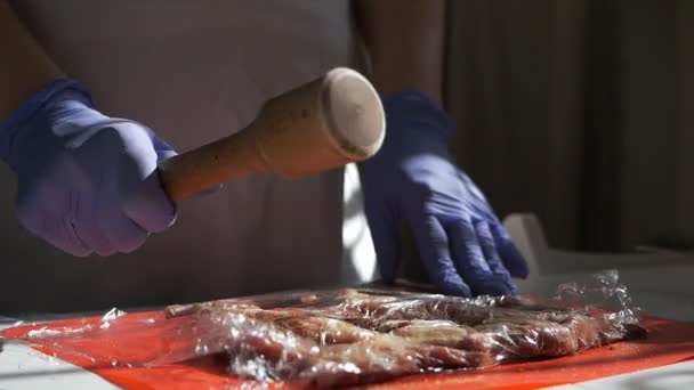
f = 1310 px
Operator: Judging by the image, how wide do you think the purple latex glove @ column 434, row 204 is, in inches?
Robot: 4.3in
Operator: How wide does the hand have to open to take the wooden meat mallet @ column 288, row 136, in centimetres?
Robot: 5.3cm
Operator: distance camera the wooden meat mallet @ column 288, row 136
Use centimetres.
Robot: 85.2cm
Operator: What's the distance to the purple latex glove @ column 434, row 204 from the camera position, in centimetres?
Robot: 124.3cm
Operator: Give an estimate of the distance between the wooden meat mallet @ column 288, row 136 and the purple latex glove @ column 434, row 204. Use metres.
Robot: 0.411m
